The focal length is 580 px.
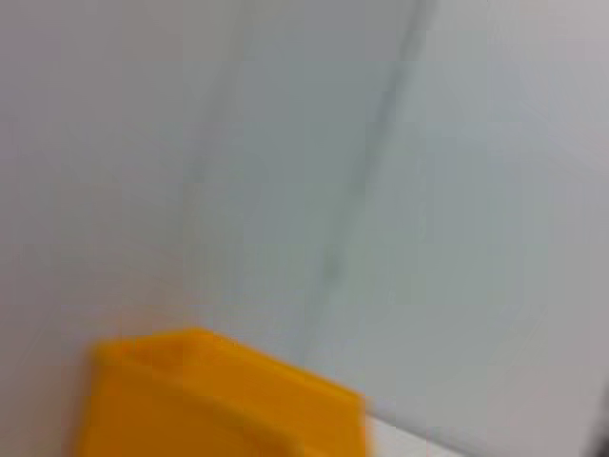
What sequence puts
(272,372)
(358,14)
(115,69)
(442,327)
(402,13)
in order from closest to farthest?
(115,69) < (272,372) < (358,14) < (402,13) < (442,327)

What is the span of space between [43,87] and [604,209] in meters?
0.665

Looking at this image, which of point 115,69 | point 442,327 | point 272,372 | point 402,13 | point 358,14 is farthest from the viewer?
point 442,327

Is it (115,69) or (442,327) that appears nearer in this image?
(115,69)

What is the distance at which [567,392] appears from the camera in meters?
0.740

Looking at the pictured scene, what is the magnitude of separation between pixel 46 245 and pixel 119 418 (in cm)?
16.1

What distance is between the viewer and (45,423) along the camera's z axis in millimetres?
411

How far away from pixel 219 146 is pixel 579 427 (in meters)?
0.582

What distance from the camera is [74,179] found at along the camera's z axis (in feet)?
1.198

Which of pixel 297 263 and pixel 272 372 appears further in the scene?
pixel 297 263

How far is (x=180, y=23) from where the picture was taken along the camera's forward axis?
40.0 centimetres

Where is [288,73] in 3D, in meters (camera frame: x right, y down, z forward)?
(-0.008, -0.145, 0.537)

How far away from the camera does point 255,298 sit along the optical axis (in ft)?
2.052

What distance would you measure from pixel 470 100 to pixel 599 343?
359mm

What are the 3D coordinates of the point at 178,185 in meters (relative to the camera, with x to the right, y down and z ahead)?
(-0.093, -0.036, 0.452)

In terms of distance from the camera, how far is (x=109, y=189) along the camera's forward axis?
15.45 inches

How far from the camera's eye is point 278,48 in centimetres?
51.0

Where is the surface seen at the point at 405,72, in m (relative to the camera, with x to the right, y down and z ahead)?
(0.146, -0.214, 0.787)

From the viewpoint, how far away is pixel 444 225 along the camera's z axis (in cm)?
82.0

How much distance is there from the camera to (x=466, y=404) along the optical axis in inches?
31.22

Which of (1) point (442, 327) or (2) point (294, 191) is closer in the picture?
(2) point (294, 191)

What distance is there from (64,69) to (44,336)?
17.3 centimetres

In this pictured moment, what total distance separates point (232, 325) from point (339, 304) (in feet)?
0.957
